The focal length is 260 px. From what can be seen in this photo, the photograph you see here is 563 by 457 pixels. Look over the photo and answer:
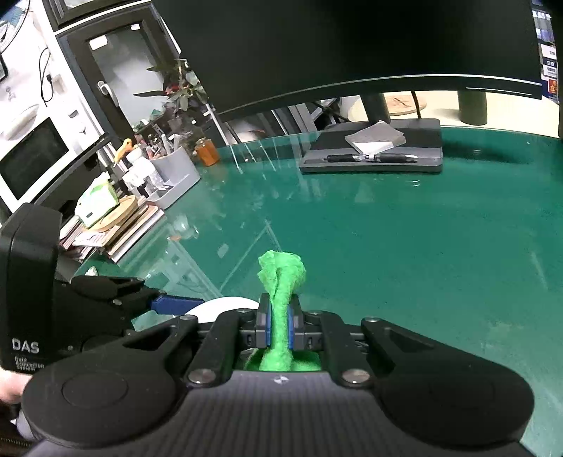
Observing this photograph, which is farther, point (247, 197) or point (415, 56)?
point (247, 197)

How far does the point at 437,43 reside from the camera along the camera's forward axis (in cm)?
19.2

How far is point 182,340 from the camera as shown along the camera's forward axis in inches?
2.84

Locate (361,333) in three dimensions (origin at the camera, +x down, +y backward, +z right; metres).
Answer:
(0.033, -0.086, 0.029)

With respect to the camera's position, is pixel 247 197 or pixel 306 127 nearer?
pixel 247 197

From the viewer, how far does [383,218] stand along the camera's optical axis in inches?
10.56

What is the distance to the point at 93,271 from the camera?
43.7cm

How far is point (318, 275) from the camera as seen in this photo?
0.247 m

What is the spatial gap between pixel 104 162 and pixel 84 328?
118.1 cm

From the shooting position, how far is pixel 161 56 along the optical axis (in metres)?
1.003

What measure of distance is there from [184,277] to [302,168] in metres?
0.237

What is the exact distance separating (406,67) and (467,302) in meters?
0.267

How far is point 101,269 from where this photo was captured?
0.449 metres

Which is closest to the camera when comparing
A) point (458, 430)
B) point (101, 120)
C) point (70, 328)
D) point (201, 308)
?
point (458, 430)

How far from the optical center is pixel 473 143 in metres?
0.303

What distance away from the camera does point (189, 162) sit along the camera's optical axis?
1.753 ft

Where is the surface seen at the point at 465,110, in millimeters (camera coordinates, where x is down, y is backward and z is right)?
(-282, -413, 403)

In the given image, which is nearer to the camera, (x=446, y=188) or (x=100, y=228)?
(x=446, y=188)

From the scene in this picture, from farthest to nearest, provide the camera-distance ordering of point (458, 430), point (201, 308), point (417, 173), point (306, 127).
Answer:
point (306, 127) > point (417, 173) > point (201, 308) > point (458, 430)

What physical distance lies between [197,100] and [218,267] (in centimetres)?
52.2

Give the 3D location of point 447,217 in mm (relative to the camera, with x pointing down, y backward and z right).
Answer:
(-23, -233, 174)

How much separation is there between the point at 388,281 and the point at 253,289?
0.438 feet

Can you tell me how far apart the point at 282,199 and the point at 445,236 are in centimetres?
22.5
